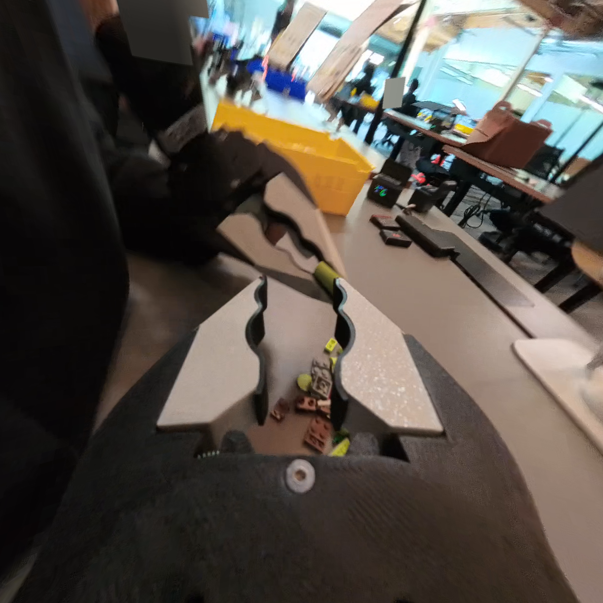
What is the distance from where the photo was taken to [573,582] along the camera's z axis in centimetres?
17.9

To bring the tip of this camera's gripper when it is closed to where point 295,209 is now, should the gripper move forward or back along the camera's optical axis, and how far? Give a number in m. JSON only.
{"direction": "forward", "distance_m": 0.036}

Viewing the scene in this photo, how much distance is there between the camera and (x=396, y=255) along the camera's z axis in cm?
46.3

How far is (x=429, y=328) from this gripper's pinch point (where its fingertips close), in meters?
0.26

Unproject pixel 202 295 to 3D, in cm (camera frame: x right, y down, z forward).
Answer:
(-10.5, -0.7, 26.9)

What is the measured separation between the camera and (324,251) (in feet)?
0.59

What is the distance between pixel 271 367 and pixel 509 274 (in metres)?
0.59

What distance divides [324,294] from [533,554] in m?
0.15

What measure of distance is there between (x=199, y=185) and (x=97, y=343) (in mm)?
138

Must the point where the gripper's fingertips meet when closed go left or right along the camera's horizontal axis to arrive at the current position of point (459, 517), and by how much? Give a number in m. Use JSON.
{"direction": "right", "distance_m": 0.028}

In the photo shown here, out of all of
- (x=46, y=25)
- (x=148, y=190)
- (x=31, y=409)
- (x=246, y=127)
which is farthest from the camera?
(x=246, y=127)

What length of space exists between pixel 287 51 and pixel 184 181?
245.8 cm

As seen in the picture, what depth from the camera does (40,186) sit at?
0.506ft

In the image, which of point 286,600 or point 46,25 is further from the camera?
point 46,25

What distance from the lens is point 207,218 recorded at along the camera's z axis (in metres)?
0.19

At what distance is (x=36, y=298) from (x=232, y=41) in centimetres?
152.6

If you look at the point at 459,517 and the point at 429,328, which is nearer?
the point at 459,517

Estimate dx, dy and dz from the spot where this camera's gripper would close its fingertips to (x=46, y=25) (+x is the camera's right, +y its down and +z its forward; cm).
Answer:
(-16.0, -15.9, 0.6)

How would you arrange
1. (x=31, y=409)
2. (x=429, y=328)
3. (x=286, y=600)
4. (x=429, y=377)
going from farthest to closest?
1. (x=429, y=328)
2. (x=31, y=409)
3. (x=429, y=377)
4. (x=286, y=600)

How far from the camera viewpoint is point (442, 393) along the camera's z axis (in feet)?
0.23

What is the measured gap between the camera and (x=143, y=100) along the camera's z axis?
133 mm

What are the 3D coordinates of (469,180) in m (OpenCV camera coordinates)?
(1.266, -0.909, 1.904)

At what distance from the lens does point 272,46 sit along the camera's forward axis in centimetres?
197.6

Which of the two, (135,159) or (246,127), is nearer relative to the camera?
(135,159)

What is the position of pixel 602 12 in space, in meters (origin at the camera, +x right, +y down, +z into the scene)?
(5.376, -5.163, 4.513)

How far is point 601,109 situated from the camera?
165.69 inches

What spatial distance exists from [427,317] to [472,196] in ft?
15.88
